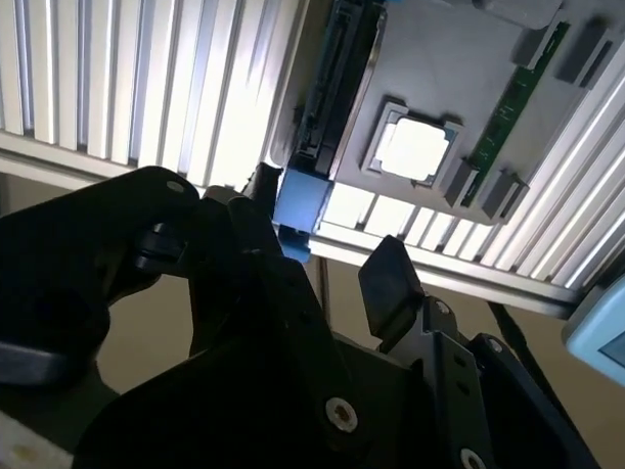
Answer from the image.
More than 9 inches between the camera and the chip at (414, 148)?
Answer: Yes.
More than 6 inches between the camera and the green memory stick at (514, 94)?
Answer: Yes.
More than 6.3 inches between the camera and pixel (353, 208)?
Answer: Yes.
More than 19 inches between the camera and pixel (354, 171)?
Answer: No.
